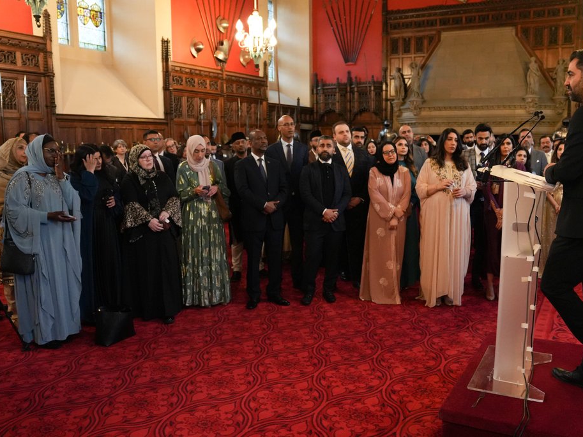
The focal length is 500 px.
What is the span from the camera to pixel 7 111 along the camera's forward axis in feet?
27.6

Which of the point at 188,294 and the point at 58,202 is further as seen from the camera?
the point at 188,294

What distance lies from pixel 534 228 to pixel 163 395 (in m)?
2.31

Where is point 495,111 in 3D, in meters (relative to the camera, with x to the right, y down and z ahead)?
(4.96, -2.60, 11.75)

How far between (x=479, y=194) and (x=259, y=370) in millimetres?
3110

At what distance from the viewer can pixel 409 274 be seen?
4983 mm

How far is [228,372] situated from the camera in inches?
131

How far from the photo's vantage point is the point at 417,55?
13.2 metres

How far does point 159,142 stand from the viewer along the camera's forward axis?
5.65 meters

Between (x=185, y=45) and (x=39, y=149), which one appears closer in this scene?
(x=39, y=149)

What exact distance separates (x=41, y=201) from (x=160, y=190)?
0.92 m

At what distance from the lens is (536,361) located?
2.76m

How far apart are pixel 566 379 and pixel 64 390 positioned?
114 inches

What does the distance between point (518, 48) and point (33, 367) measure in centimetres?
1227

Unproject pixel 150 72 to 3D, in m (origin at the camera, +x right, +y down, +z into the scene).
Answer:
(-2.92, -3.04, 10.55)

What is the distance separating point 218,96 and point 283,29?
152 inches

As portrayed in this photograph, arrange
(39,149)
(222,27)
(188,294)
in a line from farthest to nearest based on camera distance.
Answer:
(222,27) → (188,294) → (39,149)

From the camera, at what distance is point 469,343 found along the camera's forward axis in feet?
12.0

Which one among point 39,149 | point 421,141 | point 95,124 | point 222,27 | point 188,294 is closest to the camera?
point 39,149

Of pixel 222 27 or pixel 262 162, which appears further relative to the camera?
pixel 222 27

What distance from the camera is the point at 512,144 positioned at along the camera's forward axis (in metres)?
5.63

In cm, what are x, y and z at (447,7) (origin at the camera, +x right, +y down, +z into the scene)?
(402, -545, 1256)

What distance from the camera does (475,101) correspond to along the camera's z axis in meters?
12.0
